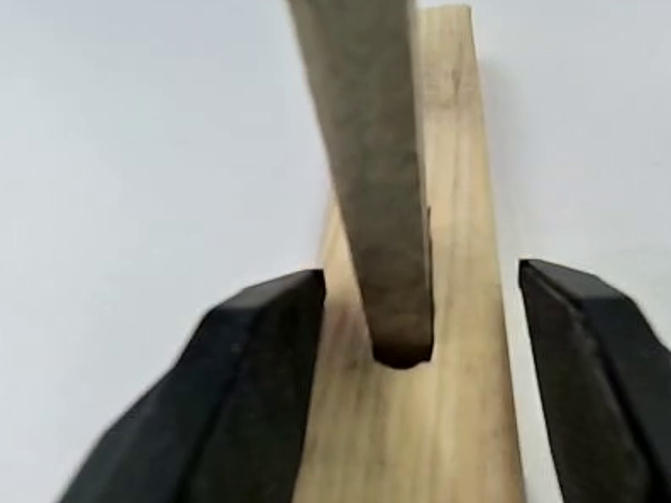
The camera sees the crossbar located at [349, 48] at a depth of 58mm.
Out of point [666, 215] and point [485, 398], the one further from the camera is point [666, 215].
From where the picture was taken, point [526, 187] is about 172mm away.
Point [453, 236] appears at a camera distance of 117mm.
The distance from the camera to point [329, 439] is 89mm.
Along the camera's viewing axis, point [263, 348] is 72mm out.
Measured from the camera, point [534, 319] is 86mm away.
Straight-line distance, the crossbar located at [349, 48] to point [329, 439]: 64mm.
